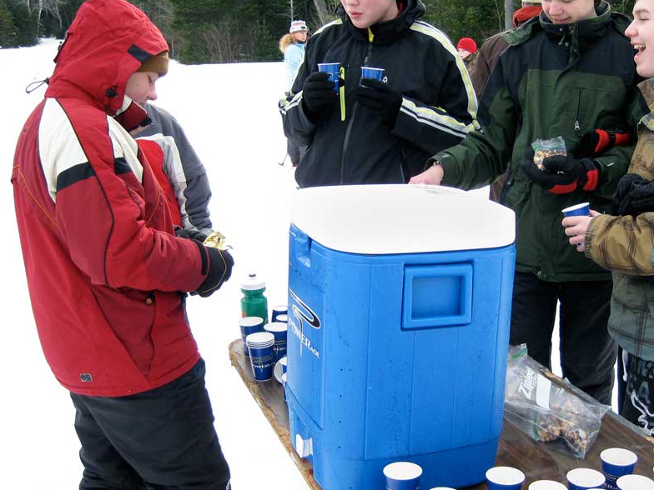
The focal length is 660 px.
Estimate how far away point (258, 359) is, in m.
1.783
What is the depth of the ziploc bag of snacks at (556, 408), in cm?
151.0
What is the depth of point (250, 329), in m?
1.954
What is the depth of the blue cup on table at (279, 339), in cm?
184.6
